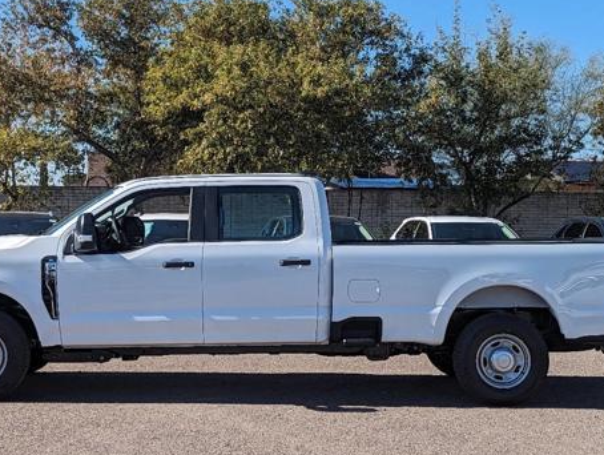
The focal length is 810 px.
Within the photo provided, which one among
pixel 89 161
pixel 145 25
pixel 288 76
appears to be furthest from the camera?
pixel 89 161

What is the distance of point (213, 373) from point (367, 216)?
683 inches

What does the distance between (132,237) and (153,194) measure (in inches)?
17.5

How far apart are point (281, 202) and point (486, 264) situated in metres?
1.95

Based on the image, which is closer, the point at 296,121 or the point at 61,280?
the point at 61,280

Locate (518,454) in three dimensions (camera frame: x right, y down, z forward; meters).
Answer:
(1.56, 1.63, 5.93)

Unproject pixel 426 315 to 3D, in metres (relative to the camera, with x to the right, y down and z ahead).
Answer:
(1.12, 0.80, 7.40)

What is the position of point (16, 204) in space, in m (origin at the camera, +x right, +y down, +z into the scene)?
(-7.91, -0.64, 22.36)

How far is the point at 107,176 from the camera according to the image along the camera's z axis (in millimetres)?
27290

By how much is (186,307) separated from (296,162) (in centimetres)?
1188

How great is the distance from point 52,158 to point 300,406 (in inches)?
587

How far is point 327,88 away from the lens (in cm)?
1837

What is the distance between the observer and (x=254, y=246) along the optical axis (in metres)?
7.37

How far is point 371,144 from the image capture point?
21558 mm

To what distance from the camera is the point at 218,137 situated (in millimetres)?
18371

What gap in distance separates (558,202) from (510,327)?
2039 cm

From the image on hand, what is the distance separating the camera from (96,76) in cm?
2197

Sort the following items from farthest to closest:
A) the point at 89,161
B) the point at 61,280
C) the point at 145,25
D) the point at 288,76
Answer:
the point at 89,161, the point at 145,25, the point at 288,76, the point at 61,280

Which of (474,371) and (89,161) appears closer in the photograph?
(474,371)

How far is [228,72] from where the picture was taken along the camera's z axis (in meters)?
18.4

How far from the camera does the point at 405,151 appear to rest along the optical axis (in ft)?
74.6

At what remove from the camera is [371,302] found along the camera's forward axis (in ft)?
24.1
